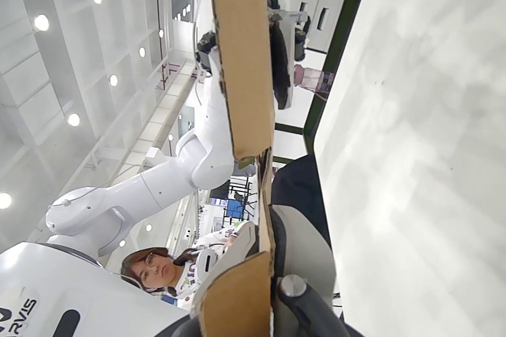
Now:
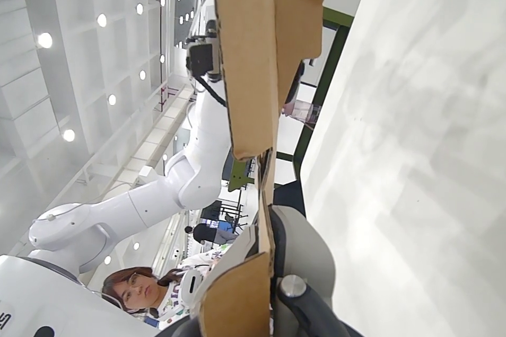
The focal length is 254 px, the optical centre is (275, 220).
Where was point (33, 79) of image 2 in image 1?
[33, 64]
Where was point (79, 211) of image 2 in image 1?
[93, 195]
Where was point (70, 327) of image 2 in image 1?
[94, 309]
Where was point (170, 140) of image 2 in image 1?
[175, 119]
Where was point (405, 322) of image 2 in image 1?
[436, 296]
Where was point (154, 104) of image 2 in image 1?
[155, 82]
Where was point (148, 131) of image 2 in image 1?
[152, 111]
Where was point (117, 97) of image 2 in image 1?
[118, 77]
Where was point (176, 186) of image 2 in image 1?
[188, 166]
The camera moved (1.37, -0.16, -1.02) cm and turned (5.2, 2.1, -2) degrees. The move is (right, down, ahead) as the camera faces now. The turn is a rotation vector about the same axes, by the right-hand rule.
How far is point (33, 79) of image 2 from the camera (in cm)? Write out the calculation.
Same point in image 1: (33, 64)
Lens distortion: too large to triangulate
Depth by eye: about 364.0 cm
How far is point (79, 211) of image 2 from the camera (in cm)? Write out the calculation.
Same point in image 1: (93, 195)
Lens distortion: too large to triangulate
Depth by eye: about 47.9 cm
